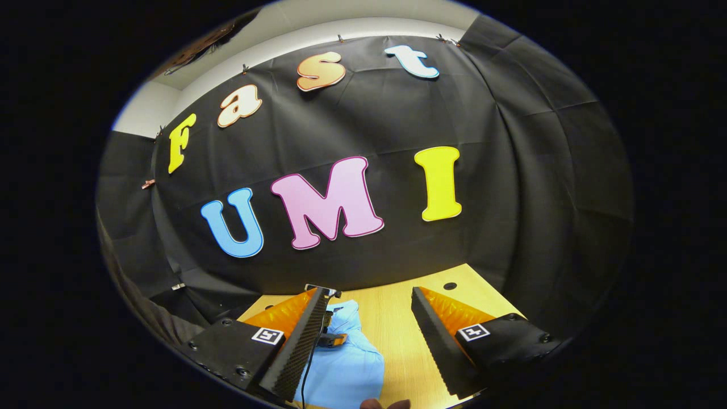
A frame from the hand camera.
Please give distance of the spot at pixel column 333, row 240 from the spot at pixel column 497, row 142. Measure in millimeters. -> About 852 millimeters.
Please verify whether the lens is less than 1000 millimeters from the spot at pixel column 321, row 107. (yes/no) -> Yes.
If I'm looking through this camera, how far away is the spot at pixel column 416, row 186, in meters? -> About 0.647 meters.
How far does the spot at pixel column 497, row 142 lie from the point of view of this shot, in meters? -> About 0.585 meters.
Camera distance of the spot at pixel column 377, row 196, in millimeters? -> About 650 millimeters.
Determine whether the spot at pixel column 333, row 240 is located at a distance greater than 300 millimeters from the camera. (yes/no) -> Yes.
